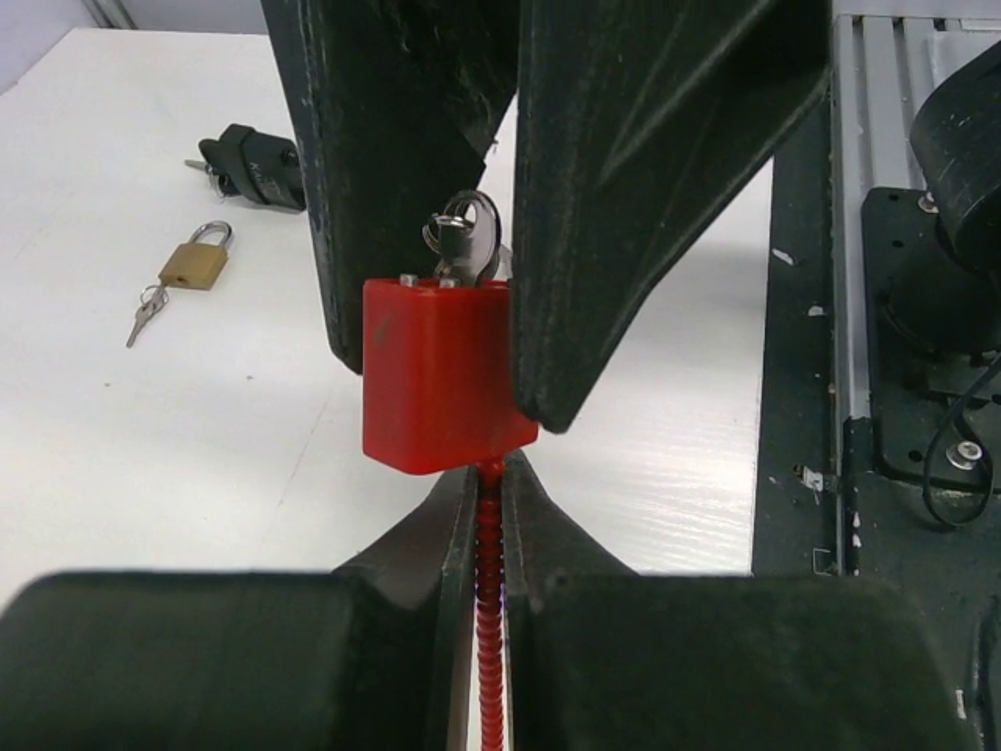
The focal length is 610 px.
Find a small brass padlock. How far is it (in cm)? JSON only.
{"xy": [196, 265], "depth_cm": 41.3}
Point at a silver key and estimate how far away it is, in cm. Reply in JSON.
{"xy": [154, 298], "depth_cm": 41.0}
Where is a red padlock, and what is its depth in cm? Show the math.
Position in the image: (440, 410)
Edges: (450, 287), (450, 467)
Apparent size = 467 − 287 = 180 px
Real size ≈ 2.9 cm
Depth = focal length × real size ÷ apparent size = 610 × 2.9 ÷ 180 = 9.8 cm
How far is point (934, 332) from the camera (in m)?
0.307
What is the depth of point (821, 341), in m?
0.360
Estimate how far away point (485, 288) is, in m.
0.098
